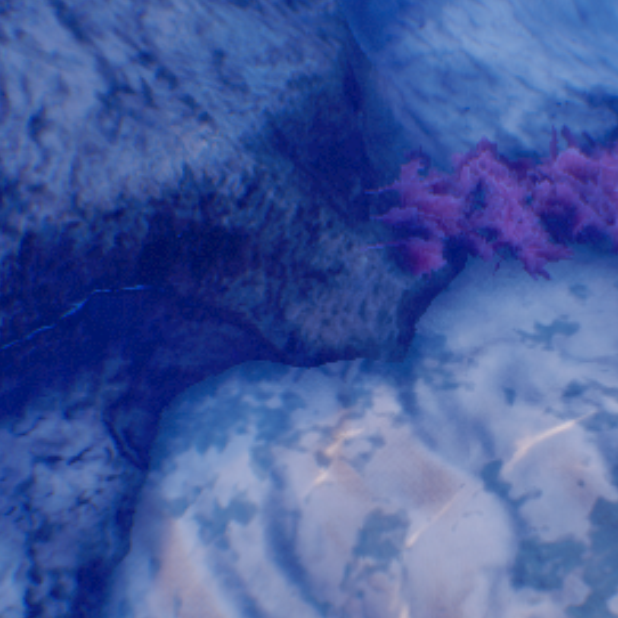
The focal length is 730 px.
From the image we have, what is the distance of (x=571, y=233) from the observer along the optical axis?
5.58m

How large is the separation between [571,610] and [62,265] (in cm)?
367

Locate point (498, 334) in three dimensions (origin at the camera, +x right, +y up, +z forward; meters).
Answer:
(1.37, -0.18, 5.09)

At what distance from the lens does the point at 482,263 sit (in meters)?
5.61

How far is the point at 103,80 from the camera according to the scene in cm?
467

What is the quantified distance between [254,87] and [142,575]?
10.7ft

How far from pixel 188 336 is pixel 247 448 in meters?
0.99

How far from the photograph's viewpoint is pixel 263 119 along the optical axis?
185 inches

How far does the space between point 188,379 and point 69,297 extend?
1067mm

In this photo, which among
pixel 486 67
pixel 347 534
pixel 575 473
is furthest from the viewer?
pixel 486 67

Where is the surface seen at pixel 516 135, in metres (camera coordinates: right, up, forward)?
(1.89, 1.55, 6.52)

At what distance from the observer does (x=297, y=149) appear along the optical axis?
16.3 ft

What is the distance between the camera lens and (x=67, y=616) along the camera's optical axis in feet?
16.7

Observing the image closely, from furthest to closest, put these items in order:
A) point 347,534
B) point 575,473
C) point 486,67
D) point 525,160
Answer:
point 486,67 > point 525,160 > point 347,534 > point 575,473

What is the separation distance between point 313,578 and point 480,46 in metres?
5.36

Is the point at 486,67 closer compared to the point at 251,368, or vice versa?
the point at 251,368

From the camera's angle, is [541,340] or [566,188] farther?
[566,188]

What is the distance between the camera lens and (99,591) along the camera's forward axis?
5.21 metres

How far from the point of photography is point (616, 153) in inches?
228

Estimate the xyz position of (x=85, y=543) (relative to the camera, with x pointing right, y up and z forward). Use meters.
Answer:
(-1.47, -1.63, 5.27)

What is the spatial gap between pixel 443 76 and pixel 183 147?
3.39m

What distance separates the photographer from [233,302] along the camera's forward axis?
17.5ft
